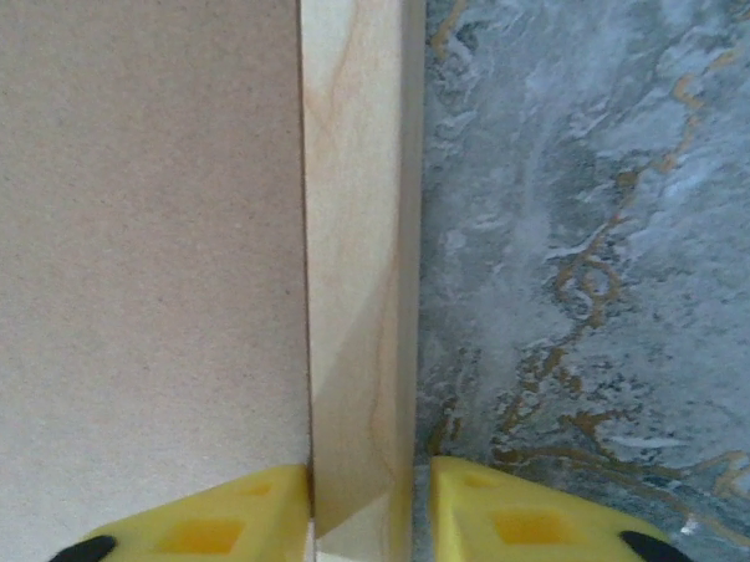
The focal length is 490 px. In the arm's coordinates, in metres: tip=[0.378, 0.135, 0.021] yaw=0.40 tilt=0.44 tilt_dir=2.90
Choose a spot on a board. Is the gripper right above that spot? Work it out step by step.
Board: at (362, 46)
Going straight down, the gripper lands at: (367, 482)
Gap right in the image ~ 0.004 m
Gap up in the image ~ 0.076 m
Image right, in the arm's axes = (cos(yaw), sin(yaw)) = (cos(0.40), sin(0.40)) = (0.921, 0.389)
Image up, in the arm's axes = (-sin(yaw), cos(yaw)) = (-0.389, 0.921)
Move = gap right * image right + gap up * image up = 0.004 * (0.921, 0.389) + 0.076 * (-0.389, 0.921) = (-0.026, 0.072) m
New position = tip + move = (0.378, 0.135) + (-0.026, 0.072) = (0.352, 0.207) m
Distance to move = sqrt((-0.026)**2 + 0.072**2) = 0.077 m
Lined up (within 0.02 m)? 0.077 >= 0.02, so no
